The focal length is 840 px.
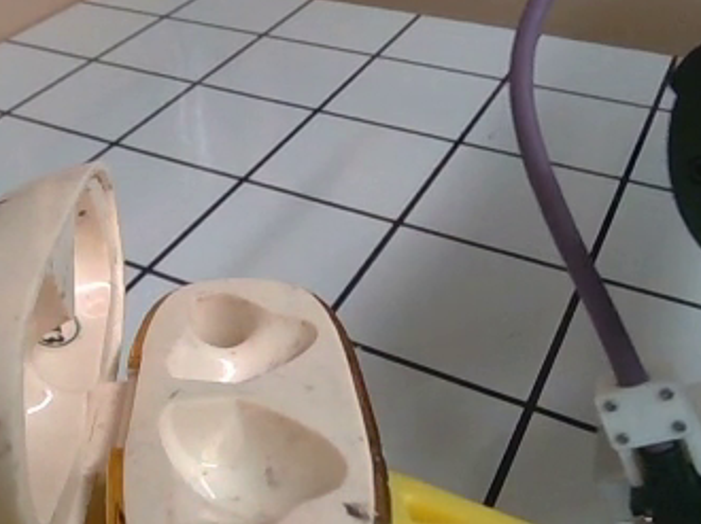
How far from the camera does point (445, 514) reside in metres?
0.081

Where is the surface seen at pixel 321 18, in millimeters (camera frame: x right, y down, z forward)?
(-25, -209, 712)

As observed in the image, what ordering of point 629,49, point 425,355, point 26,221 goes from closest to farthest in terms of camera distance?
point 26,221, point 425,355, point 629,49

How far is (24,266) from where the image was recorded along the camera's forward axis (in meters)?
0.064

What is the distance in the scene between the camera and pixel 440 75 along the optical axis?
2.053ft

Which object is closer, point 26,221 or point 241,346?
point 26,221

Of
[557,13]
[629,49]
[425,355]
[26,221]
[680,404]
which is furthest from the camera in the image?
[557,13]

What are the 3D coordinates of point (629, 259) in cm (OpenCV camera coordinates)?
(14.1, -0.2, 45.5)

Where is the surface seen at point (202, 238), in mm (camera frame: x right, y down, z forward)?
(-82, -13, 460)

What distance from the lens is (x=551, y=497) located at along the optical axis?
0.337 meters

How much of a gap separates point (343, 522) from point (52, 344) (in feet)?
0.122

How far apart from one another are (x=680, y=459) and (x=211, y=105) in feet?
1.409

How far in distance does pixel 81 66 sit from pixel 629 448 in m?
0.533

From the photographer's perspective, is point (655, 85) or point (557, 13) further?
point (557, 13)

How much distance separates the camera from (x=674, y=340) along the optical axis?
1.340 feet

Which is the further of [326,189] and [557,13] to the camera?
[557,13]

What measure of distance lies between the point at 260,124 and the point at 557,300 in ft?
0.778

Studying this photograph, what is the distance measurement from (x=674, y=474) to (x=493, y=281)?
0.213m

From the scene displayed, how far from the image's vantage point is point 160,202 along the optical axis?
48.5 centimetres

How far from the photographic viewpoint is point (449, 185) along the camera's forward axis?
0.507m

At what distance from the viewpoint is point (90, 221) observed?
9.1 centimetres

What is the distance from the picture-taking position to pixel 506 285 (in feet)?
1.431

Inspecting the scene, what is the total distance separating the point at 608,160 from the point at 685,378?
0.185 m
